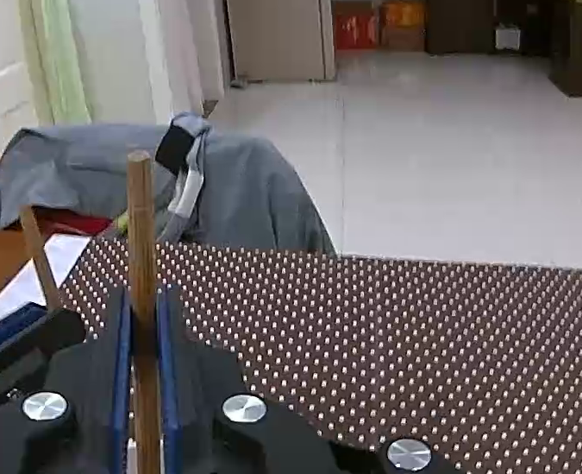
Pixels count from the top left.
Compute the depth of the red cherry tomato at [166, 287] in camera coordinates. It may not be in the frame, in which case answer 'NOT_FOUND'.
NOT_FOUND
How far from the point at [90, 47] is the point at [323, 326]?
220 cm
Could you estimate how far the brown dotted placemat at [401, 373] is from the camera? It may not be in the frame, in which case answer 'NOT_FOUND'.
44 cm
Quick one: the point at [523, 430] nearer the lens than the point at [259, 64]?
yes
